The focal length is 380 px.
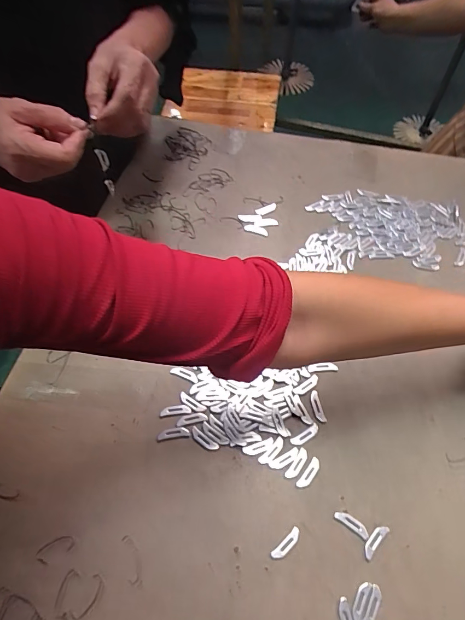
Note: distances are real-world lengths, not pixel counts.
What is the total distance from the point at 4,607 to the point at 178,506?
0.569 feet

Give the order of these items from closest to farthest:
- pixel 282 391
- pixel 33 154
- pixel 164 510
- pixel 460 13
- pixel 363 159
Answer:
pixel 33 154 → pixel 164 510 → pixel 282 391 → pixel 363 159 → pixel 460 13

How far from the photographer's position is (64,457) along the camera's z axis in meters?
0.41

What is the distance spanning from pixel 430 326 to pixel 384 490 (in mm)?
198

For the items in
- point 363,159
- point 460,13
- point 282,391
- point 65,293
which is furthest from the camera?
point 460,13

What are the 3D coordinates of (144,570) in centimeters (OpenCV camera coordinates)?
(-8.4, 24.8, 36.0)

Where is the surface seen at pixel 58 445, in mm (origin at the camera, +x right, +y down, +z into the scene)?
(-193, 150, 417)

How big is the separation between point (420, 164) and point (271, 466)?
0.54m

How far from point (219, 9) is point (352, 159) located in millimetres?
2273

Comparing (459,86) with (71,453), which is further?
(459,86)

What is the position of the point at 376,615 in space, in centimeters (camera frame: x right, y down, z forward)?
(13.0, 27.7, 34.1)

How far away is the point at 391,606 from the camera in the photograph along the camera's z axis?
34.6 centimetres

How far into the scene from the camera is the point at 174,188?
598 mm

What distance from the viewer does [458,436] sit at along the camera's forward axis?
419 millimetres

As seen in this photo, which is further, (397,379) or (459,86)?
(459,86)

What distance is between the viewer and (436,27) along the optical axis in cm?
87.5

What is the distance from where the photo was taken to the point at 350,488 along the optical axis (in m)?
0.40

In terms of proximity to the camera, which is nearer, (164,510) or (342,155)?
(164,510)

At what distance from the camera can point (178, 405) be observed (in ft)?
1.42

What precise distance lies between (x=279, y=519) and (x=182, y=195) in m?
0.47

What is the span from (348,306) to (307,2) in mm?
2454

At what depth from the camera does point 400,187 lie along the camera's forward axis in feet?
2.06

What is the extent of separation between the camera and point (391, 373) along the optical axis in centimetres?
46.0
